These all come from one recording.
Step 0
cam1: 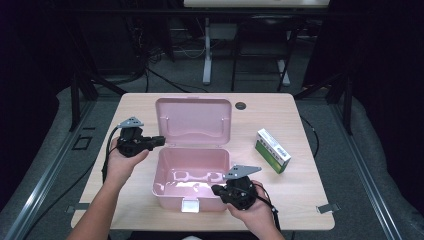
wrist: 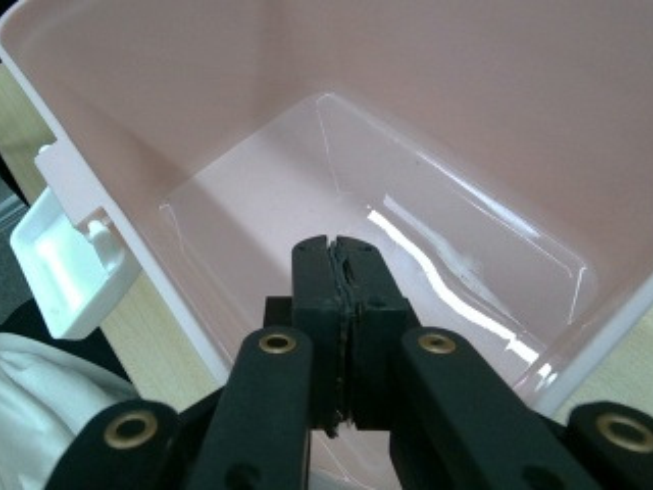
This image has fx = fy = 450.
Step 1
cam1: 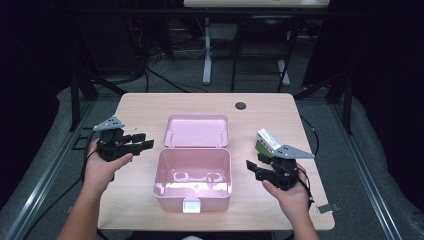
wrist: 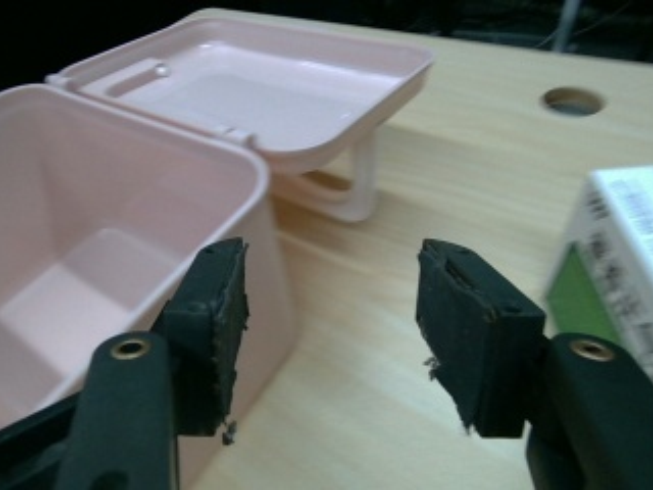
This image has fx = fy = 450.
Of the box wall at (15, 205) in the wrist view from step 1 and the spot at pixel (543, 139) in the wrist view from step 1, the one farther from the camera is the spot at pixel (543, 139) in the wrist view from step 1.
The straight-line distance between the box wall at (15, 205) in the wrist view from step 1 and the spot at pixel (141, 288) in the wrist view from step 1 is 10.4 cm.
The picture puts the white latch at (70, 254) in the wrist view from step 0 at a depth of 12.0 cm.
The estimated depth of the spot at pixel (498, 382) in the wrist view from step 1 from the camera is 7.5 cm.
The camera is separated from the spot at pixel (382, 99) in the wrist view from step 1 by 23.8 cm.
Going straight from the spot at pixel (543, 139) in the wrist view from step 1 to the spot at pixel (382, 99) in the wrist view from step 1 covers 20.7 cm.
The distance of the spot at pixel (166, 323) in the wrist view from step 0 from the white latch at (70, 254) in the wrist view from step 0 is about 11.2 cm.
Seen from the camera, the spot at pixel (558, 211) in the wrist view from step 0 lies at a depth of 21.6 cm.
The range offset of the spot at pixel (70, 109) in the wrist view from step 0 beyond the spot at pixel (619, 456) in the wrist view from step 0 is 13.7 cm.
